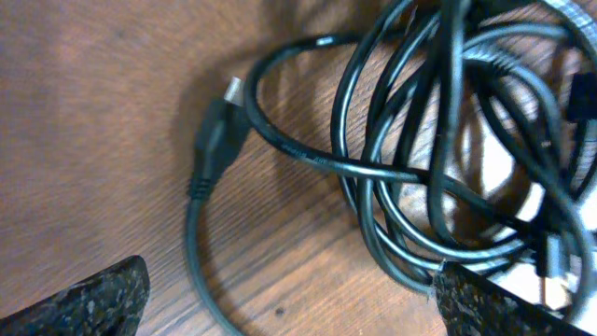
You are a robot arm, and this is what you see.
Q1. Depth estimate for point (534, 313), please. Give it in m. Number only.
A1. 0.06

Q2. Distance of point (576, 133) relative to point (400, 175)? Give it in m. Number only.
A2. 0.09

Q3. Find out if point (400, 175) is farther than 0.046 m from the camera
Yes or no?
A3. yes

Q4. which one is more distant point (420, 241) or point (333, 258)
A4. point (333, 258)

